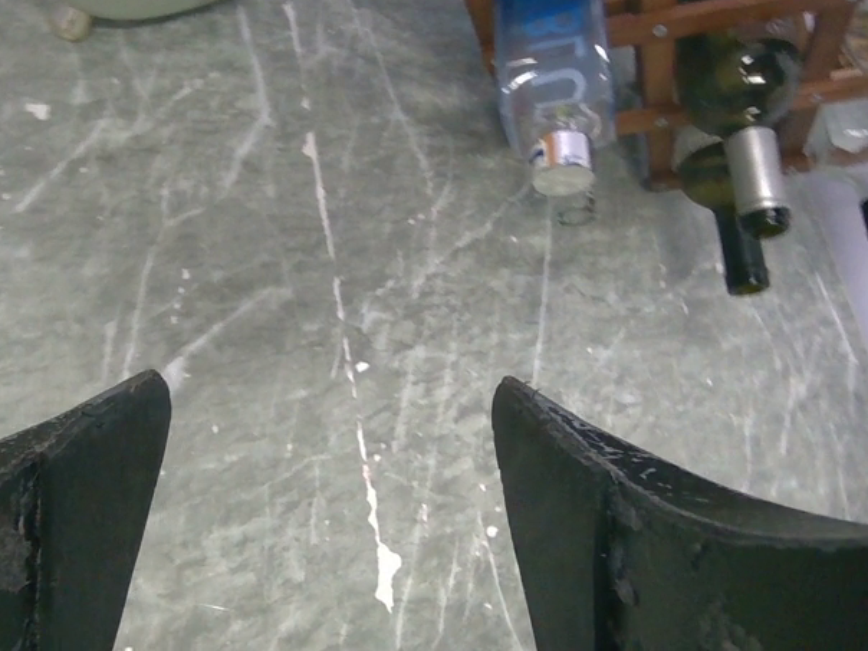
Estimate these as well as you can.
> If the column index for the blue bottle at <552, 53> were accidentally copied from the wine bottle at <739, 62>, would it be too large or too small, with columns numbered left to right?
Too large
> Suppose the wine bottle at <739, 62> is rotated so it points at the blue bottle at <552, 53>. Does it then point left or right in the camera's view?
Left
> Going by the picture, should the rack at <650, 19> be shifted right or left to make it less off-centre?
Left
